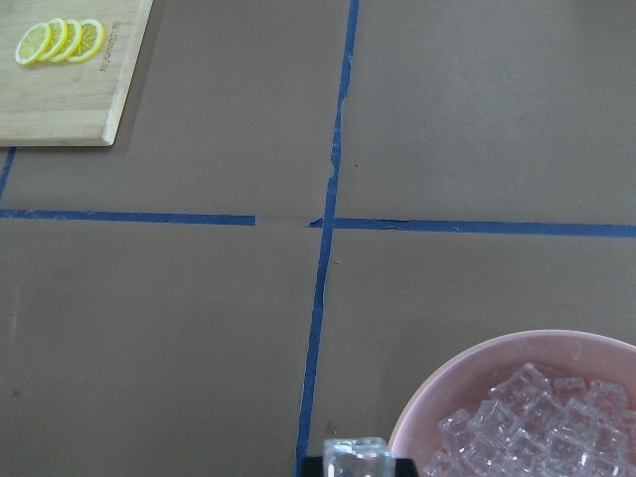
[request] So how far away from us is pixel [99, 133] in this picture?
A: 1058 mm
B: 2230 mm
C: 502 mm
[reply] C
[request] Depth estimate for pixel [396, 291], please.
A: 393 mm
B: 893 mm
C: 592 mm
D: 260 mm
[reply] A
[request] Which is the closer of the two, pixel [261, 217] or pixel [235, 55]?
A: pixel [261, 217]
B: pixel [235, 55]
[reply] A
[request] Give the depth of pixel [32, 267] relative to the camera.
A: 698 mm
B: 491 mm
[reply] B
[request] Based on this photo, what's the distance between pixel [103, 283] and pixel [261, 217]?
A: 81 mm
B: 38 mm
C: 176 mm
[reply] C
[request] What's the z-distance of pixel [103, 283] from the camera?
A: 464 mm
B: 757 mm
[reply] A
